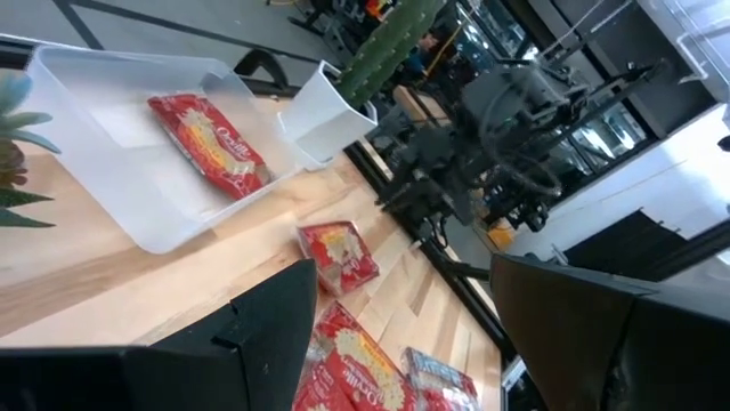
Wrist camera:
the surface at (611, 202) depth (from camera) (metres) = 3.239
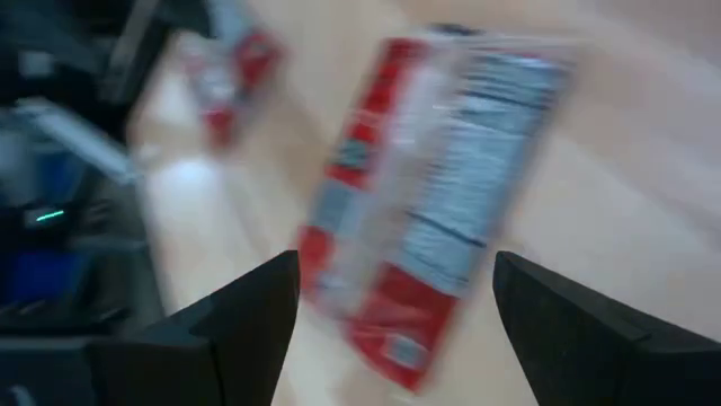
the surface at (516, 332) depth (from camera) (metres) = 0.092
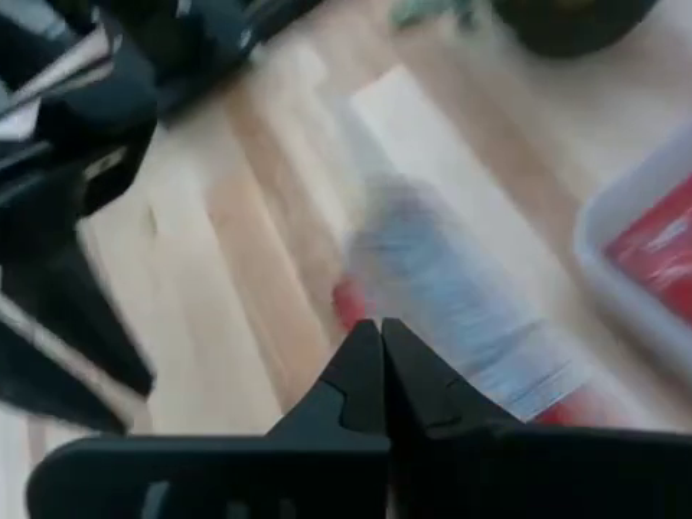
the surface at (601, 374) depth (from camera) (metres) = 0.219
